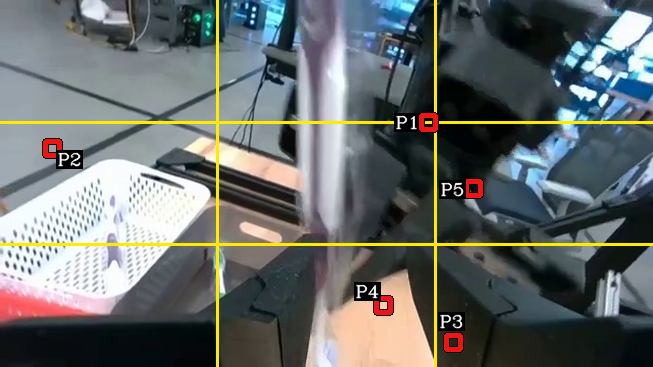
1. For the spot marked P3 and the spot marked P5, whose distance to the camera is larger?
the spot marked P5
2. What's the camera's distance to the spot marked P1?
17.8 cm
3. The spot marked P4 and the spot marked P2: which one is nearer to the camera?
the spot marked P4
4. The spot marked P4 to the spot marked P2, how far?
218.6 cm
